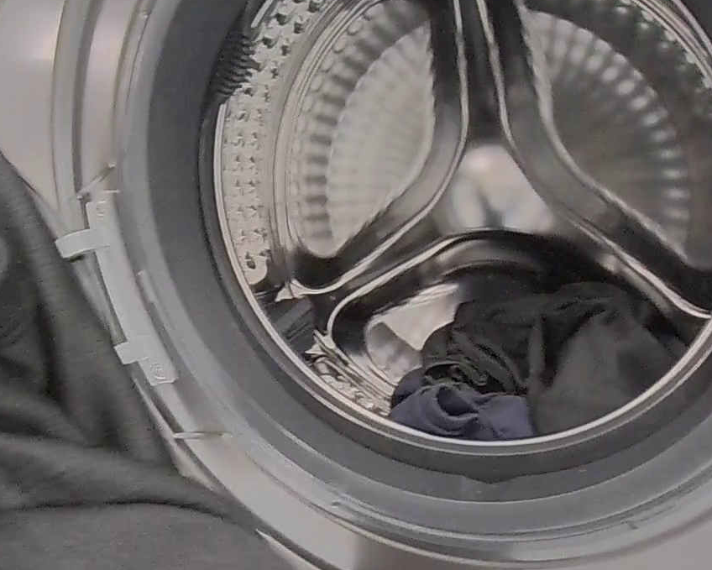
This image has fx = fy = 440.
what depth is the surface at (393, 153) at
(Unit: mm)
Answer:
It's about 470 millimeters away.
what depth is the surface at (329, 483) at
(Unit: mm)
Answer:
It's about 216 millimeters away.
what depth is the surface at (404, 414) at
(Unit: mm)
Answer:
It's about 274 millimeters away.
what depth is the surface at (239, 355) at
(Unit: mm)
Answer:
It's about 255 millimeters away.
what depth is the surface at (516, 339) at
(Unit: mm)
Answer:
It's about 324 millimeters away.
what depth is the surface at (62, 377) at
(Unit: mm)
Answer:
It's about 206 millimeters away.
